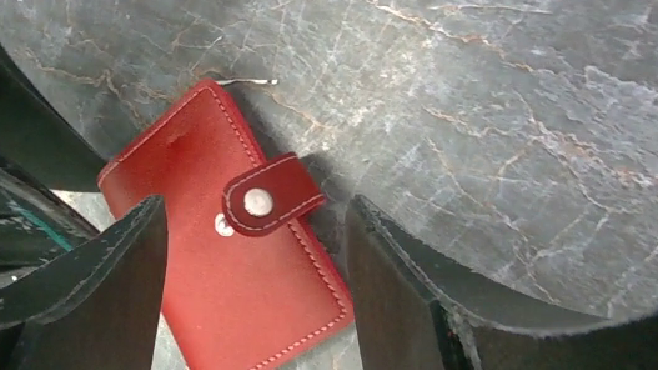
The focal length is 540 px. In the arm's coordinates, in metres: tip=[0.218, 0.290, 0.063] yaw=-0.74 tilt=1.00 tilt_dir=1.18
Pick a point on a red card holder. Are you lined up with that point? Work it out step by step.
Red card holder: pixel (257, 299)
Spot straight below the gripper: (315, 195)
Error right in the image ≈ -0.022 m
Error up in the image ≈ -0.039 m
Image right, in the arm's axes = (cos(yaw), sin(yaw)) = (cos(-0.74), sin(-0.74)) = (0.738, -0.674)
Image up, in the arm's axes = (-sin(yaw), cos(yaw)) = (0.674, 0.738)
Move = error right × image right + error up × image up = -0.022 × (0.738, -0.674) + (-0.039) × (0.674, 0.738) = (-0.043, -0.014) m
Target = tip + move = (0.218, 0.290) + (-0.043, -0.014) = (0.175, 0.276) m
Length of the move = √((-0.043)² + (-0.014)²) = 0.045 m
Lined up (within 0.02 m)? 0.045 ≥ 0.02, so no
